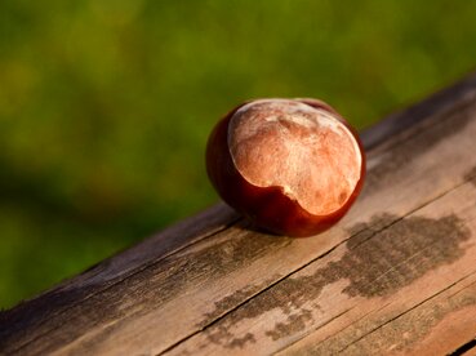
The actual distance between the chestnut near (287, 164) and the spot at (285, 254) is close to 0.02m.
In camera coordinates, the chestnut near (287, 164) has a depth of 0.25m.
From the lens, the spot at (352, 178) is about 0.26m away.
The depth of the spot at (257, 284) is 0.25m.
